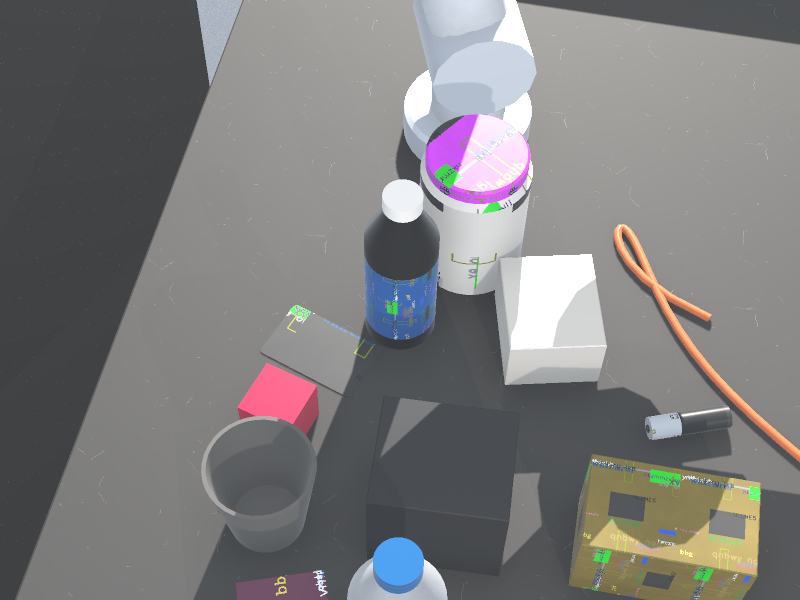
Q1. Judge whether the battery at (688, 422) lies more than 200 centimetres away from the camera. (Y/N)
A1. N.

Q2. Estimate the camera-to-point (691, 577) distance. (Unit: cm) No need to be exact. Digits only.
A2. 92

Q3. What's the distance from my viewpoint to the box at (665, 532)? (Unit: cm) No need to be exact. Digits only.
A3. 92

